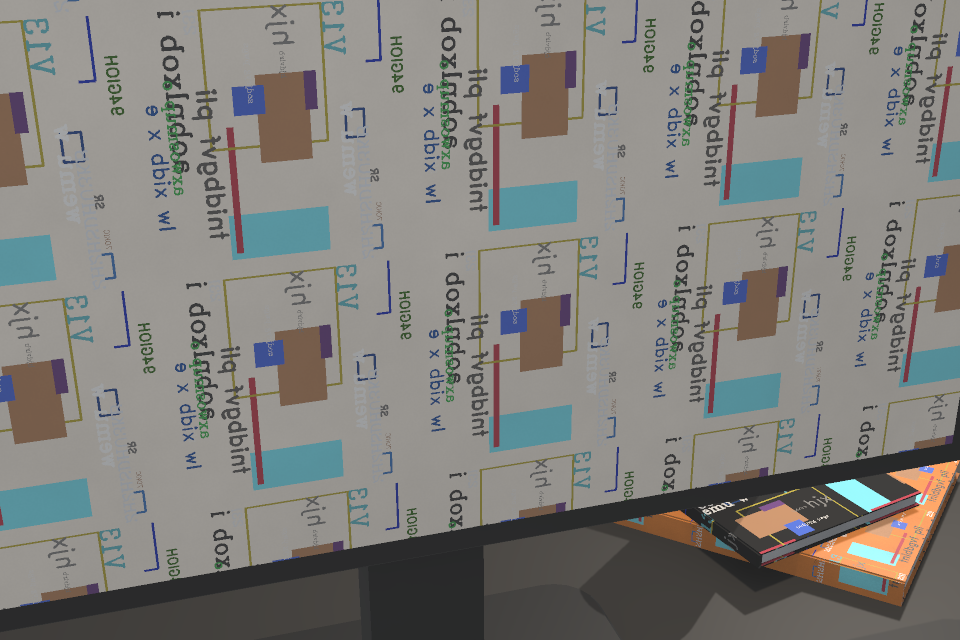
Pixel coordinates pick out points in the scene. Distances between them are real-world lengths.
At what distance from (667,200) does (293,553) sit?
0.726 feet

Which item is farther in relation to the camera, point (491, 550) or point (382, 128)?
point (491, 550)

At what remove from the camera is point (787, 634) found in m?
0.694

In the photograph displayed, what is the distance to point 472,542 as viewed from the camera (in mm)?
587

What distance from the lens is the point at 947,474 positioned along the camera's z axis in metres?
0.813

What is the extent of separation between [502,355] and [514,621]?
201 millimetres

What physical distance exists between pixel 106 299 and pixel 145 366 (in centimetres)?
3.2

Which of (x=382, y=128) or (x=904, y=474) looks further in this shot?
(x=904, y=474)

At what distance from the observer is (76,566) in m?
0.532

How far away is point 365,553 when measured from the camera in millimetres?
572

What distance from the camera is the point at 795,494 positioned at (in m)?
0.775

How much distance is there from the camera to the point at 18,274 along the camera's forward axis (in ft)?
1.566

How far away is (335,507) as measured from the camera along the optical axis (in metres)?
0.557

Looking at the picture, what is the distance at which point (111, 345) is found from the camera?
499 millimetres

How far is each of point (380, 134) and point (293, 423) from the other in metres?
0.127

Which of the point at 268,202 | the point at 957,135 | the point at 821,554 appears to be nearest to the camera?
the point at 268,202

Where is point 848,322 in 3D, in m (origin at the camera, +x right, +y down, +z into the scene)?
(0.171, 0.001, 0.600)

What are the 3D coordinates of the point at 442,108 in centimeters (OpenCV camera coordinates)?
(-1.5, -8.2, 50.1)

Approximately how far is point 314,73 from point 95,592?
0.235m

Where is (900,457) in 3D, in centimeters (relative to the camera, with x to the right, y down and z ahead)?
(21.0, 6.9, 64.4)

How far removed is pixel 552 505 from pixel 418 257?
14.2cm

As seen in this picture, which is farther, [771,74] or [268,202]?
[771,74]

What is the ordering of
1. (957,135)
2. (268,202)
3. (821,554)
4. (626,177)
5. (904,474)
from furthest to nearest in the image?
(904,474), (821,554), (957,135), (626,177), (268,202)
